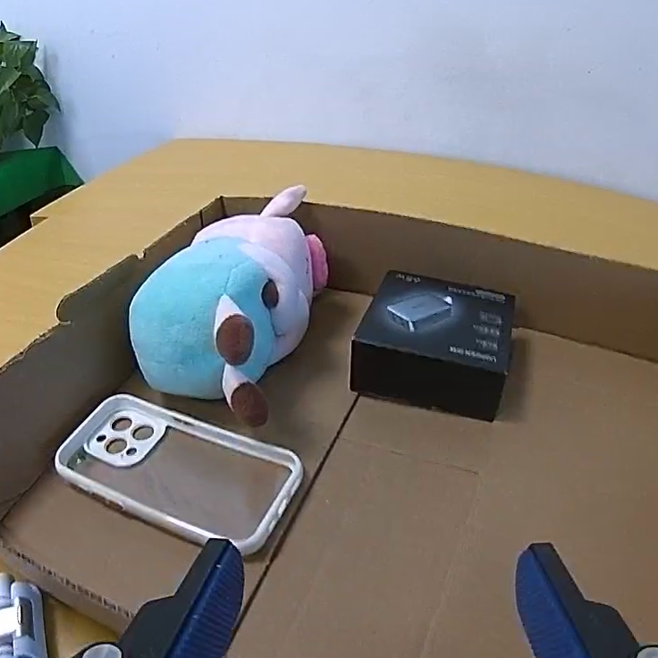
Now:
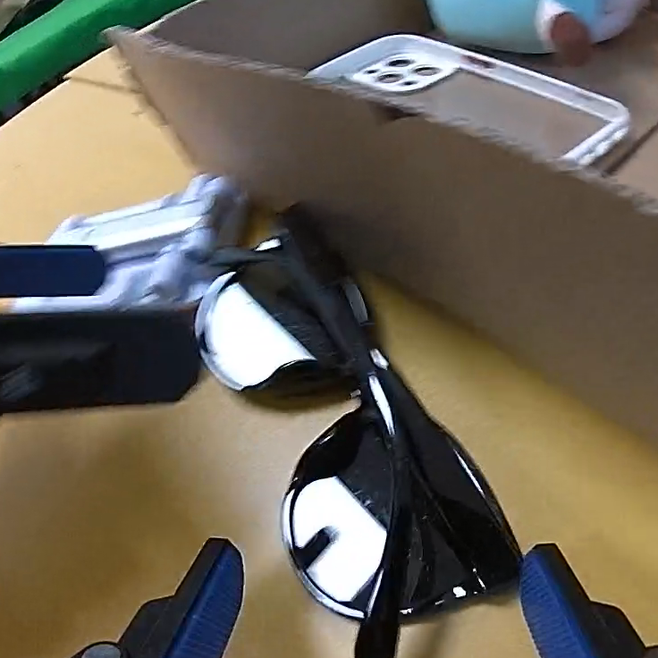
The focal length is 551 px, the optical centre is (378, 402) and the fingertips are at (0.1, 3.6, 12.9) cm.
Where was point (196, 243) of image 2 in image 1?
[23, 650]
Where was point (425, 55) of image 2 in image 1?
[140, 414]
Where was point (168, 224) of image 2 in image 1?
out of view
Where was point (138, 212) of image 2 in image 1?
out of view
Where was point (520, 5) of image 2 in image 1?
[208, 377]
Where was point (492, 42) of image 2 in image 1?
[191, 397]
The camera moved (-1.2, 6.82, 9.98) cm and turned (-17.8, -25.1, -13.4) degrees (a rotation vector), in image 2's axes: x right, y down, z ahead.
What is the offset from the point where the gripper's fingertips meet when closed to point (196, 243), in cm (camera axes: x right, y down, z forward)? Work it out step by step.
In image 1: (23, 650)
Lens distortion: too large to triangulate
Depth by eye ≈ 18.7 cm
Right of the camera ≈ -6.6 cm
Down from the camera ≈ -5.8 cm
Offset = (right, down, depth) - fingertips = (-6.6, -5.8, 18.7) - (0.1, 3.6, 12.9) = (-6.7, -9.4, 5.8) cm
Would the fingertips close on that exact spot? no
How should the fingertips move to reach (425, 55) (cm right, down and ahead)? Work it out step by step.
In image 1: (140, 414)
Lens distortion: too large to triangulate
Depth by eye ≈ 25.9 cm
Right of the camera ≈ 2.6 cm
Down from the camera ≈ -19.1 cm
Offset = (right, down, depth) - fingertips = (2.6, -19.1, 25.9) - (0.1, 3.6, 12.9) = (2.5, -22.7, 13.0) cm
Would the fingertips close on that exact spot? no
